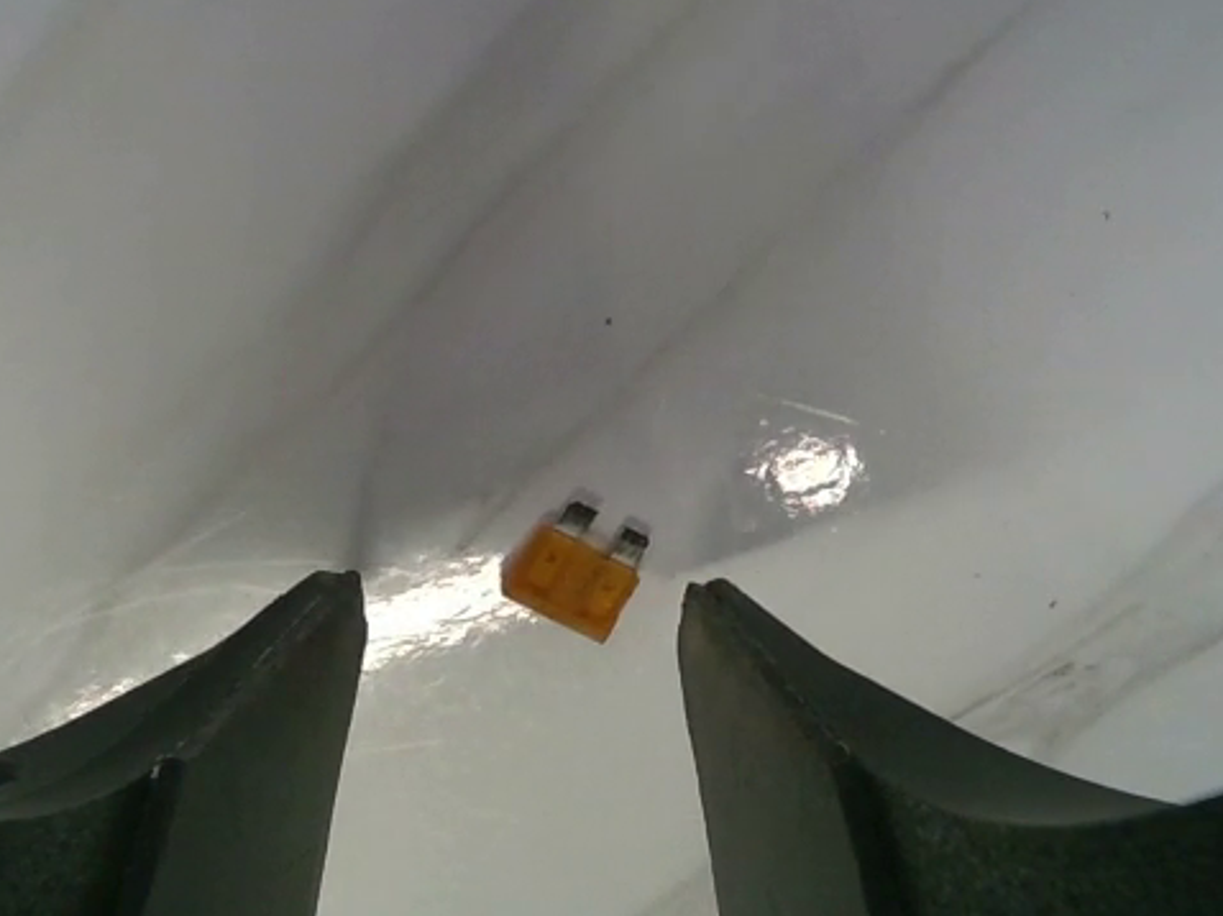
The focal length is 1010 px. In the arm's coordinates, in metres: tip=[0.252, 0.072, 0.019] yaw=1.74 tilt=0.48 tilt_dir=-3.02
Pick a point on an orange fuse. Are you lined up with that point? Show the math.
Orange fuse: at (574, 569)
Where the gripper would land: (502, 567)
Offset right in the picture ≈ 0.011 m
Offset up in the picture ≈ 0.000 m
Picture right, in the arm's axes = (cos(yaw), sin(yaw)) = (cos(1.74), sin(1.74)) = (-0.168, 0.986)
Picture up, in the arm's axes = (-sin(yaw), cos(yaw)) = (-0.986, -0.168)
Move = offset right * picture right + offset up * picture up = 0.011 * (-0.168, 0.986) + 0.000 * (-0.986, -0.168) = (-0.002, 0.011) m
Target = tip + move = (0.252, 0.072) + (-0.002, 0.011) = (0.250, 0.083) m
Distance to move = sqrt((-0.002)^2 + 0.011^2) = 0.011 m
Lined up (within 0.02 m)? 0.011 < 0.02, so yes
